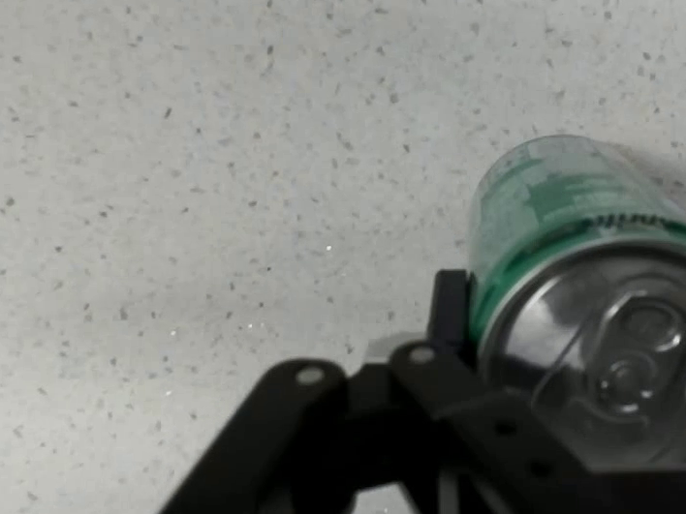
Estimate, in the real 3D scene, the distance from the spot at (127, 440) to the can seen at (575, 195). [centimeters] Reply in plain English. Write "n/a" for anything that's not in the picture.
Roughly 20.4 centimeters.
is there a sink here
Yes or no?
No.
